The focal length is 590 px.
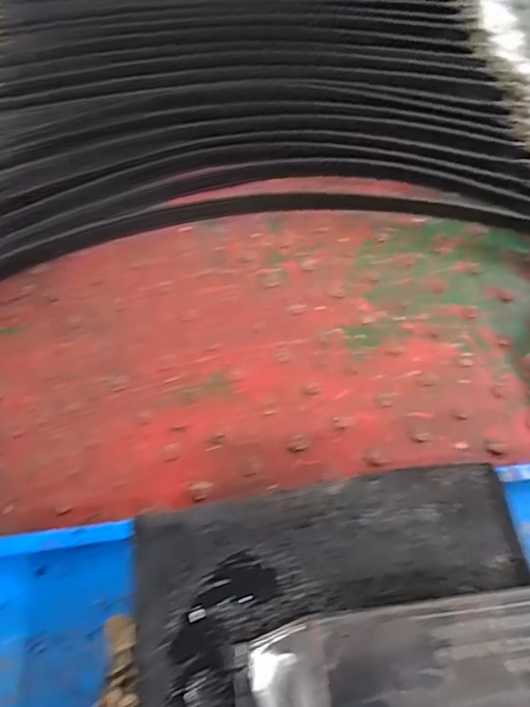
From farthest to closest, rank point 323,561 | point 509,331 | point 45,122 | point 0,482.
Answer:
point 45,122 → point 509,331 → point 0,482 → point 323,561

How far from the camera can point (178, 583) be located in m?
0.221

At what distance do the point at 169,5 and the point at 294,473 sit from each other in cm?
52.6

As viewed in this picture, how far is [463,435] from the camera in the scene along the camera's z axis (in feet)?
1.127

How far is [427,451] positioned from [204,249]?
211mm

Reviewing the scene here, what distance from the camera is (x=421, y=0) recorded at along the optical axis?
23.31 inches

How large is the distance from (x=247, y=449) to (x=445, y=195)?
0.258m

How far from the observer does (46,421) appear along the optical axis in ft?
1.176

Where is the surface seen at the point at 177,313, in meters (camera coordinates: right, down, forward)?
(-0.058, -0.027, 0.398)

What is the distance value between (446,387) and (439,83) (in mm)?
312

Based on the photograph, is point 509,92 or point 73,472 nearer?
point 73,472

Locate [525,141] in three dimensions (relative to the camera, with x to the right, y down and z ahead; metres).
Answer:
(0.210, -0.171, 0.462)

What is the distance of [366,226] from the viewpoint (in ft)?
1.440

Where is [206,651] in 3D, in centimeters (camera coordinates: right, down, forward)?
(-2.1, 10.7, 21.2)

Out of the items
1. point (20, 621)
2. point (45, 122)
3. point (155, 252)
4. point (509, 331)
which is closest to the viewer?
point (20, 621)

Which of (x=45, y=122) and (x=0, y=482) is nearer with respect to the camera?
(x=0, y=482)

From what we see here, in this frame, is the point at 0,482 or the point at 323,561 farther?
the point at 0,482

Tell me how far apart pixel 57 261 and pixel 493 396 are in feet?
1.017

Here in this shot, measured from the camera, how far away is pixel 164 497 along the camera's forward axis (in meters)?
0.328

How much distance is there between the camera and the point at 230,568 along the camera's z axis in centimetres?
22.5

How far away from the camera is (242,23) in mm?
606

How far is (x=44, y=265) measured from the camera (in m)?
0.423

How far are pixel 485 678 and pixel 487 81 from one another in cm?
49.3
